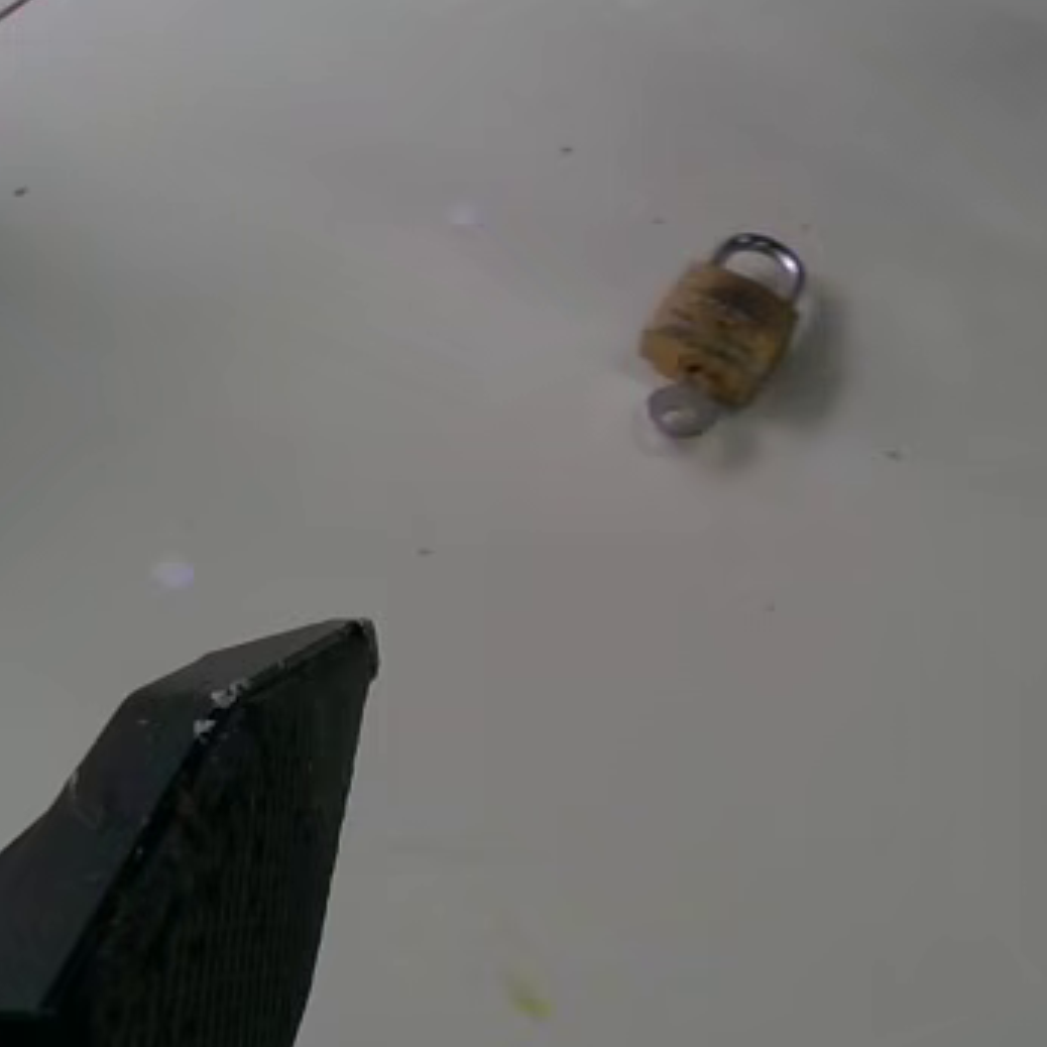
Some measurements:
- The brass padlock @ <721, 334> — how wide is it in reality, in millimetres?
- Around 25 millimetres across.
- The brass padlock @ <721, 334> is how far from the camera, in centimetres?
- About 22.1 centimetres.
